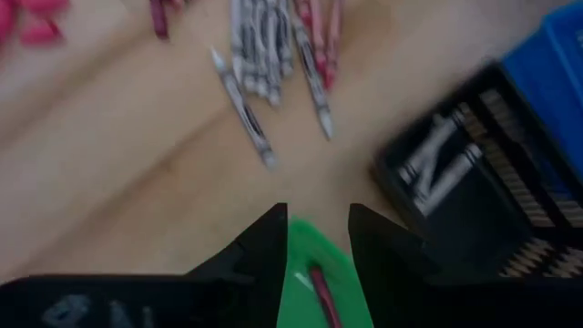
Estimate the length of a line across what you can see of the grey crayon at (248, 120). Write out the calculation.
Real size ≈ 9.5 cm
Opposite edges: (212, 49), (273, 167)
Size in the image = √((273 - 212)² + (167 - 49)²) = 133 px
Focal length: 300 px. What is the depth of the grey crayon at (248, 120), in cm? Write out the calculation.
Depth = focal length · real size / size in the image = 300 · 9.5 / 133 = 21.4 cm
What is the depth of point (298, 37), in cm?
22.0
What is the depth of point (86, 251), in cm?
18.4
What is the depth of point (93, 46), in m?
0.197
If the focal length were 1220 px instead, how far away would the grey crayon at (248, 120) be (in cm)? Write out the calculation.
Depth = focal length · real size / size in the image = 1220 · 9.5 / 133 = 87.1 cm
